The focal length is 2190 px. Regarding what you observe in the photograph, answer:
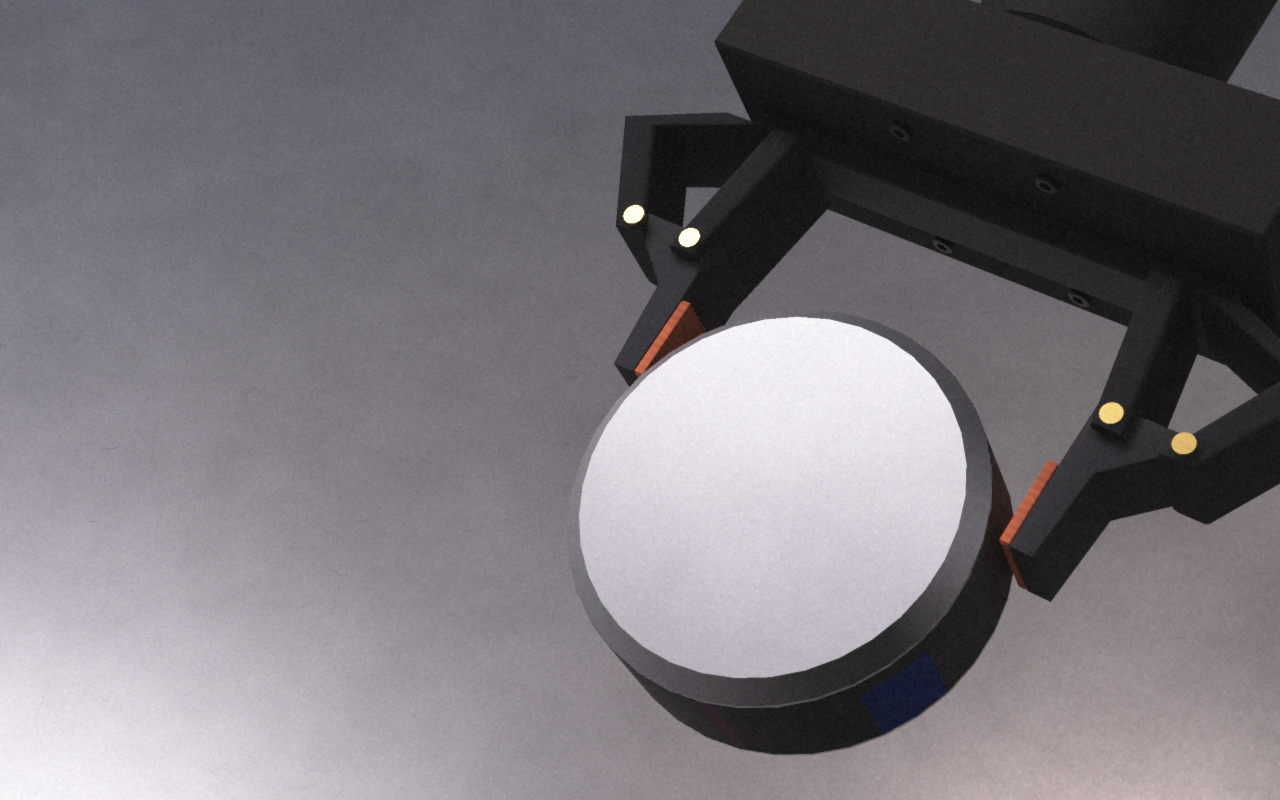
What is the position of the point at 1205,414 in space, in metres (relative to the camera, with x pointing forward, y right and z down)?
(0.903, 0.234, 0.006)

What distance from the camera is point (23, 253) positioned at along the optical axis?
0.930 metres

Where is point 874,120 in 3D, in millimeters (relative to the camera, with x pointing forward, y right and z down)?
(450, 48, -58)

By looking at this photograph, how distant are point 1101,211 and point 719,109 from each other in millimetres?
617

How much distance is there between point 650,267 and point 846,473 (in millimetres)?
86

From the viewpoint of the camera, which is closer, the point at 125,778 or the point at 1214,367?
the point at 125,778

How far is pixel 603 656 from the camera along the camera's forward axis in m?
0.793

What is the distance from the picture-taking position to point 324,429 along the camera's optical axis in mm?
866

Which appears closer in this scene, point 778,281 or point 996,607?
point 996,607

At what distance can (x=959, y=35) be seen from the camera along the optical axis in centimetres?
44.3

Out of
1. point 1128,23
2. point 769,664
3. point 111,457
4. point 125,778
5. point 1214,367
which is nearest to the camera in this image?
point 769,664

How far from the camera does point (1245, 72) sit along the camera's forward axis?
3.546 ft

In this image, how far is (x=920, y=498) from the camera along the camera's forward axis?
16.10 inches

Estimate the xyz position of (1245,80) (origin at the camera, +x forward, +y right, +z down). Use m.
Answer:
(1.076, 0.298, -0.157)

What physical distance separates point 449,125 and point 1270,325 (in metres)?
0.632

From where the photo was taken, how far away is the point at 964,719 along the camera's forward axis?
782 mm

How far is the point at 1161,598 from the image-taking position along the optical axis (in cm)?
82.9

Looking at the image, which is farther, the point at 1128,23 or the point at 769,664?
the point at 1128,23

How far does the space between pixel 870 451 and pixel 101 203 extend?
0.615 metres

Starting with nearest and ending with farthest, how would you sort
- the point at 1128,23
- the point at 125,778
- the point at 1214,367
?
the point at 1128,23 < the point at 125,778 < the point at 1214,367

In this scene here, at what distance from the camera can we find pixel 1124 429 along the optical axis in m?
0.407

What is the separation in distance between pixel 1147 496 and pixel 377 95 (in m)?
0.665
